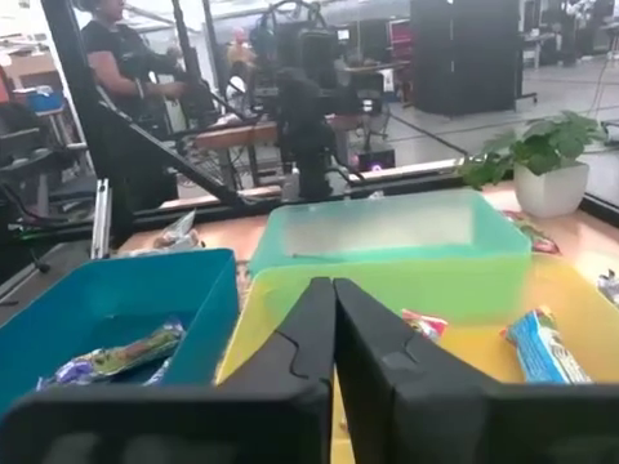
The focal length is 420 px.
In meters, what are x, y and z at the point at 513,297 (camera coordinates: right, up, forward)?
(0.174, -0.055, 0.358)

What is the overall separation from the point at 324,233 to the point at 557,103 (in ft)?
13.798

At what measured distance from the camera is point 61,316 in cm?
41.0

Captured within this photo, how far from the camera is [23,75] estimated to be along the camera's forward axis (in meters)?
3.184

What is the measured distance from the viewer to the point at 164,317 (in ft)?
1.485

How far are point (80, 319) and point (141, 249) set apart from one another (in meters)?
0.237

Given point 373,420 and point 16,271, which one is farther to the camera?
point 16,271

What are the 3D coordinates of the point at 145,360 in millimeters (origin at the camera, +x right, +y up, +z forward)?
(-146, -114, 366)

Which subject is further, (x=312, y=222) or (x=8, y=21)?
(x=8, y=21)

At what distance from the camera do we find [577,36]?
407.0 cm

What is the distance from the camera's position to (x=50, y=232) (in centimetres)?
77.7

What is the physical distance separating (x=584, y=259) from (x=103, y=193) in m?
0.716

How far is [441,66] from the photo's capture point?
425.8 cm

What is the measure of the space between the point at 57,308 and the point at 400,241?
1.311ft

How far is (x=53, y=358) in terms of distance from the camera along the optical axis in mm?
391

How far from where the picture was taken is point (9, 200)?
0.754 metres

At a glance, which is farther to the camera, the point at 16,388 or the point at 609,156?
the point at 609,156

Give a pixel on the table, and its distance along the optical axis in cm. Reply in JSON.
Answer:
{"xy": [225, 235], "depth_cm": 69.3}
